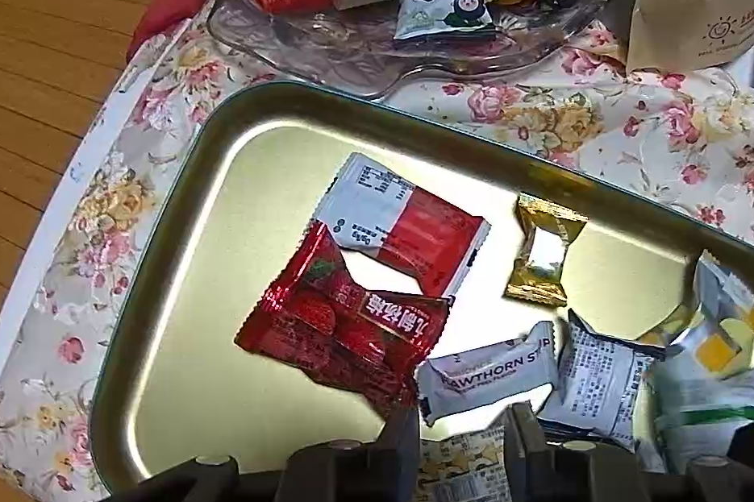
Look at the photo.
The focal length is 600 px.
**Question:** Say how far the red-and-white packet @ (372, 213) is from the gold tray @ (180, 394). In cm, please.
**Answer:** The distance separating the red-and-white packet @ (372, 213) and the gold tray @ (180, 394) is roughly 12.4 centimeters.

**Question:** Judging by the image, how wide do you think the red-and-white packet @ (372, 213) is? In cm, please.
**Answer:** The red-and-white packet @ (372, 213) measures 3.9 centimeters across.

**Question:** What is the distance between the camera and the gold candy @ (551, 227)? In cm, please.
**Answer:** From where the picture was taken, the gold candy @ (551, 227) is about 28.6 centimeters away.

**Question:** Guess the length of the red-and-white packet @ (372, 213). In cm, please.
**Answer:** At full length, the red-and-white packet @ (372, 213) measures close to 7.7 centimeters.

